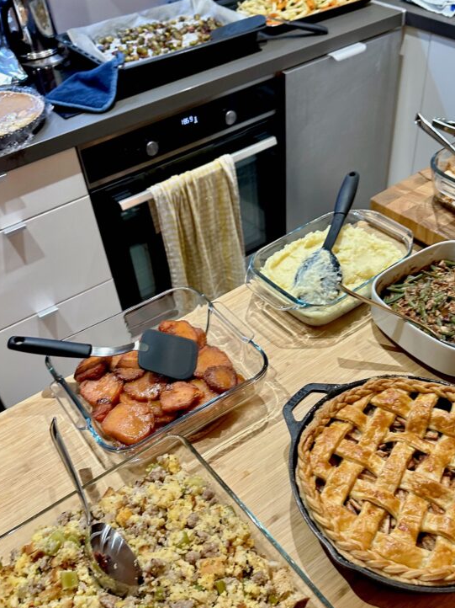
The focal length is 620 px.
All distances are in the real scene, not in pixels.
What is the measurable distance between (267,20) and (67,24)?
680 millimetres

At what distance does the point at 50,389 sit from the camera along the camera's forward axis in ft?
3.41

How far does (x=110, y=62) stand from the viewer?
174 centimetres

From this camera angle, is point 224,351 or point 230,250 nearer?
point 224,351

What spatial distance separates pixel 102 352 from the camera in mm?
995

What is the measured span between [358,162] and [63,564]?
2035mm

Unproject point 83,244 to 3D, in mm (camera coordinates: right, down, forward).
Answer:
(-423, -172, 1848)

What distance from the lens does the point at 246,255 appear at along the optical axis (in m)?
2.35

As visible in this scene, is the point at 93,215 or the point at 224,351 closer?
the point at 224,351

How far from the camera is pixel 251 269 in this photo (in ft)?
3.77

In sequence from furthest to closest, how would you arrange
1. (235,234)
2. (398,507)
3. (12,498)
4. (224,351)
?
1. (235,234)
2. (224,351)
3. (12,498)
4. (398,507)

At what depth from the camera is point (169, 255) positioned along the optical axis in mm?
1973

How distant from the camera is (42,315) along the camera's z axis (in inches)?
73.8

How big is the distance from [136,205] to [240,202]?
457mm

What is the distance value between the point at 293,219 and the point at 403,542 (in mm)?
1758

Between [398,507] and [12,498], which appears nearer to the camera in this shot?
[398,507]

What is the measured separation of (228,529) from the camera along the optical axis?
0.77m

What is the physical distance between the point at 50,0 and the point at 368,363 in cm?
174

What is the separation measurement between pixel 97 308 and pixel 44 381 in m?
0.29

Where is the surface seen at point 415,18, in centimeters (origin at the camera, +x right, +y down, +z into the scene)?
(65, -98, 218)

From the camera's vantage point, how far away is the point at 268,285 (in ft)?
3.68

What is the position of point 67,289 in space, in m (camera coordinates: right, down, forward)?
(-0.49, -0.04, 1.90)

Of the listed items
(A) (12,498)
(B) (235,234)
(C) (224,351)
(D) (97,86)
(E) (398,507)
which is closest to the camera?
(E) (398,507)
